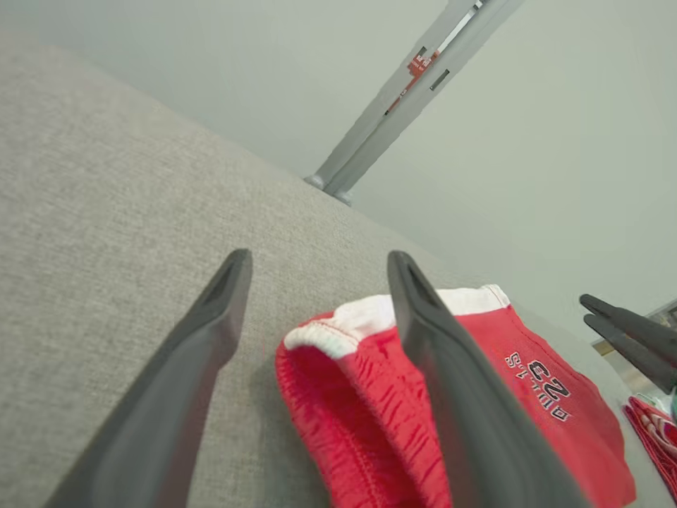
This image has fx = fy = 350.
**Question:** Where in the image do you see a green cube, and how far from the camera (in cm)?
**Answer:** not in view

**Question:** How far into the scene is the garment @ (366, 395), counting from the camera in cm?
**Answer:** 11.8 cm

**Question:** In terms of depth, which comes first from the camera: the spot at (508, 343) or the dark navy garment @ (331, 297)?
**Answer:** no dark navy garment in view

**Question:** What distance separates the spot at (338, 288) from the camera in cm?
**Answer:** 21.7 cm

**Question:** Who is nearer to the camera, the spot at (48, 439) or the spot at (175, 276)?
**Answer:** the spot at (48, 439)

